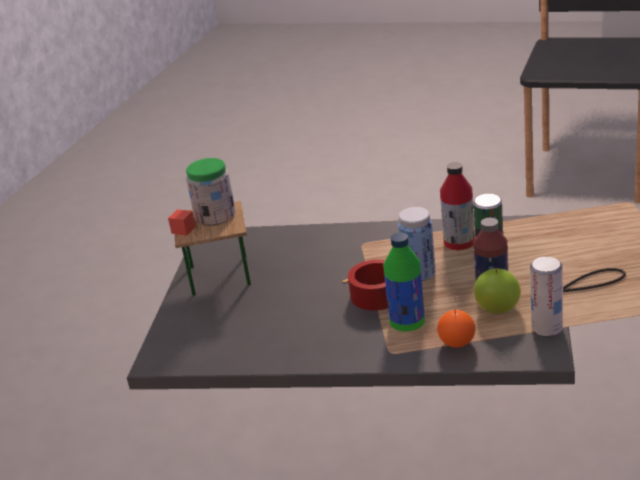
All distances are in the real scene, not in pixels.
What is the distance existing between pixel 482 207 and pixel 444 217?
12.5cm

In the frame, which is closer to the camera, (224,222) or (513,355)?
(513,355)

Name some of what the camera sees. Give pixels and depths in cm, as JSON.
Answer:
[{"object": "bottle", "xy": [490, 248], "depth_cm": 179.3}]

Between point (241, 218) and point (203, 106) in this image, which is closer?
point (241, 218)

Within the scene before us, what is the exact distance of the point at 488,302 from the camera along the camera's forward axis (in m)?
1.755

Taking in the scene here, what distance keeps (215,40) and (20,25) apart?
160.4 cm

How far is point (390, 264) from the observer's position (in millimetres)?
1726

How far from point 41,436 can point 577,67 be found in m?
2.131

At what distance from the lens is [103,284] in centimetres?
350.6

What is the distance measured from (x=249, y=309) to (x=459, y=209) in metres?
0.449

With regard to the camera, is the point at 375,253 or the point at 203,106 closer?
the point at 375,253

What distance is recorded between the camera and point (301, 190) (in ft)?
12.902

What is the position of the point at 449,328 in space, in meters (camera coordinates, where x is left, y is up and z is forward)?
(-0.218, -0.149, 1.689)

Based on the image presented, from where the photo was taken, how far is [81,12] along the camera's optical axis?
4600 mm

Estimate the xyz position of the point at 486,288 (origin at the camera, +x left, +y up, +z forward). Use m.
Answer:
(-0.291, -0.085, 1.753)

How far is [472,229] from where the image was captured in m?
1.981

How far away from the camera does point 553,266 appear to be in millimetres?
1657

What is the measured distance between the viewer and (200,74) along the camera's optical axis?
5.198 metres
